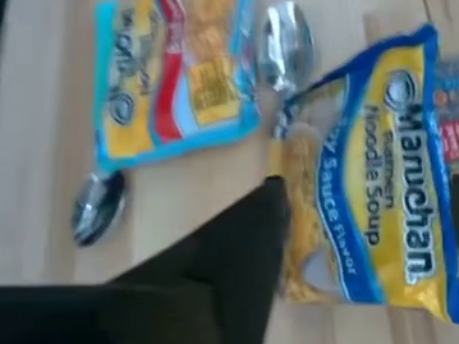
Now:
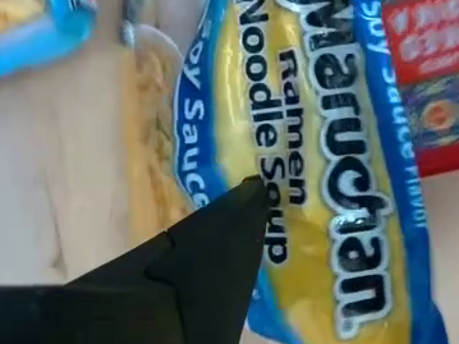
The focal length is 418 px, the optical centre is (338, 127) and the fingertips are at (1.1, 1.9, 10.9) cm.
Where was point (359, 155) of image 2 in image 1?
[420, 185]
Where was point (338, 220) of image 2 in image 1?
[407, 219]
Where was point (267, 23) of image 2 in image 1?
[379, 119]
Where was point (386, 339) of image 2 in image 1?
[433, 286]
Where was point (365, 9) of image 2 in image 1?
[428, 114]
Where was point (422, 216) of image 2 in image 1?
[451, 219]
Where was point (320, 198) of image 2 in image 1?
[400, 207]
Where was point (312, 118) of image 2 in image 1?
[398, 165]
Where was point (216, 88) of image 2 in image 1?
[347, 150]
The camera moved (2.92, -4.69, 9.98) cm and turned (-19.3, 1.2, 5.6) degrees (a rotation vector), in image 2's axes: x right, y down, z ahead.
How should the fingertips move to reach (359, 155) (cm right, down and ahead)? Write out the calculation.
Match in image 1: (420, 185)
Lens distortion: small
With the camera's turn undone = (420, 185) rotated by (19.3, -1.2, -5.6) degrees = (410, 35)
Shift in y = 35 - 155 = -120 px
Pixels from centre = 35 - 127 = -92 px
Depth = (focal length × move down - pixels from centre × move ahead) / shift = (418 × (-4.69) - (-92) × 9.98) / (-120) = (-1960.42 - (-918.16)) / (-120) = -1042.26 / (-120) = 8.7 cm
Right of the camera = (x - centre x) × depth / focal length = (359 - 338) × 8.7 / 418 = 0.4 cm
Down from the camera = (y - centre y) × depth / focal length = (155 - 127) × 8.7 / 418 = 0.6 cm
From the fingertips = (right, down, depth) - fingertips = (0.4, 0.6, 8.7) - (1.1, 1.9, 10.9) = (-0.7, -1.3, -2.2) cm
Between the fingers? no
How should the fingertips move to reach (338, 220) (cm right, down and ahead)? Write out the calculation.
Match in image 1: (407, 219)
Lens distortion: small
With the camera's turn undone = (407, 219) rotated by (19.3, -1.2, -5.6) degrees = (399, 70)
Shift in y = 70 - 220 = -150 px
Pixels from centre = 70 - 127 = -57 px
Depth = (focal length × move down - pixels from centre × move ahead) / shift = (418 × (-4.69) - (-57) × 9.98) / (-150) = (-1960.42 - (-568.86)) / (-150) = -1391.56 / (-150) = 9.3 cm
Right of the camera = (x - centre x) × depth / focal length = (338 - 338) × 9.3 / 418 = 0.0 cm
Down from the camera = (y - centre y) × depth / focal length = (220 - 127) × 9.3 / 418 = 2.1 cm
From the fingertips = (right, down, depth) - fingertips = (0.0, 2.1, 9.3) - (1.1, 1.9, 10.9) = (-1.1, 0.2, -1.6) cm
Between the fingers? yes
